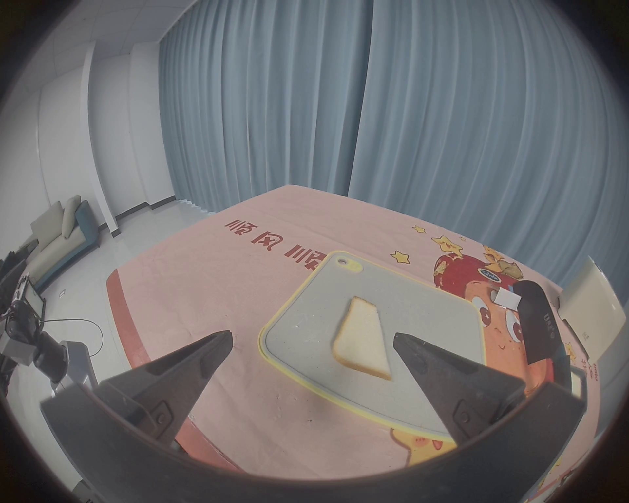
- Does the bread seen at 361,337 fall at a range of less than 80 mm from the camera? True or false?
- False
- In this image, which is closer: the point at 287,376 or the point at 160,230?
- The point at 287,376
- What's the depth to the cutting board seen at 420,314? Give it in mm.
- Roughly 189 mm
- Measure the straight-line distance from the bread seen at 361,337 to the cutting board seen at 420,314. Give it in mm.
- Roughly 94 mm
